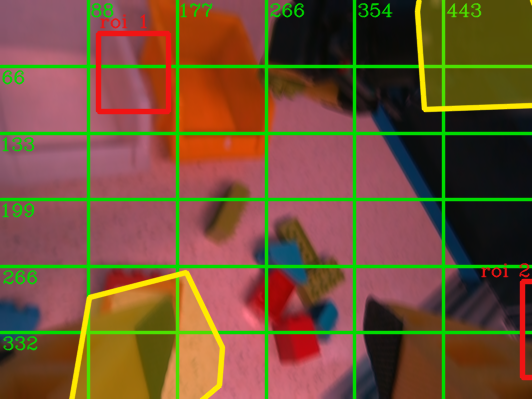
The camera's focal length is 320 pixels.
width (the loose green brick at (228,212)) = 2.4 cm
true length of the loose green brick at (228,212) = 6.9 cm
